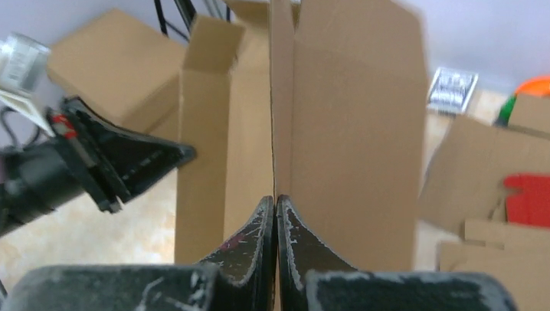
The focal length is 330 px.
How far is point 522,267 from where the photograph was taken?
34.1 cm

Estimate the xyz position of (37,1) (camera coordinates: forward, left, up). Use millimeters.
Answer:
(614, 433, 280)

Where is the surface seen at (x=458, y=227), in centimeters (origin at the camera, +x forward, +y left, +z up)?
(40.4, -23.0, -9.0)

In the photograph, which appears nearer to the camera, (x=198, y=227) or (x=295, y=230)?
(x=295, y=230)

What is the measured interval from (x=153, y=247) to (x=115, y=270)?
0.53m

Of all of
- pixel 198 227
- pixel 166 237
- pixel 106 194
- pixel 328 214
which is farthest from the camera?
pixel 166 237

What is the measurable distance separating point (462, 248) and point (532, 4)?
1.131 feet

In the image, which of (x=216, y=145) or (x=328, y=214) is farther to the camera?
(x=216, y=145)

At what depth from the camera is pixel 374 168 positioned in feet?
0.73

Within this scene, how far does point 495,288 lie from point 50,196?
12.88 inches

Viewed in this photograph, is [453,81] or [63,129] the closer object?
[63,129]

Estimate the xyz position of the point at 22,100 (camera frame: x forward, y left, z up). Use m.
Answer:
(0.251, 0.188, 0.041)

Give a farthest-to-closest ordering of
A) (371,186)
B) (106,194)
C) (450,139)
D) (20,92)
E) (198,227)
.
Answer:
(450,139), (198,227), (106,194), (20,92), (371,186)

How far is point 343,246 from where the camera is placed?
0.695ft

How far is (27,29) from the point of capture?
0.62 m

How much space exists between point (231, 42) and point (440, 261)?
33.6cm

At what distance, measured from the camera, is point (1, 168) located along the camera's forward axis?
0.27 m

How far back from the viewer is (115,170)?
30.7cm

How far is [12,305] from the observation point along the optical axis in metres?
0.03

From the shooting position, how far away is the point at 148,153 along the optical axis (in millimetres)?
327

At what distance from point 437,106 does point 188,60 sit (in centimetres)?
38.8

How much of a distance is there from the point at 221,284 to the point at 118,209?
29.7 cm

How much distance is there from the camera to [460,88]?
1.712 feet
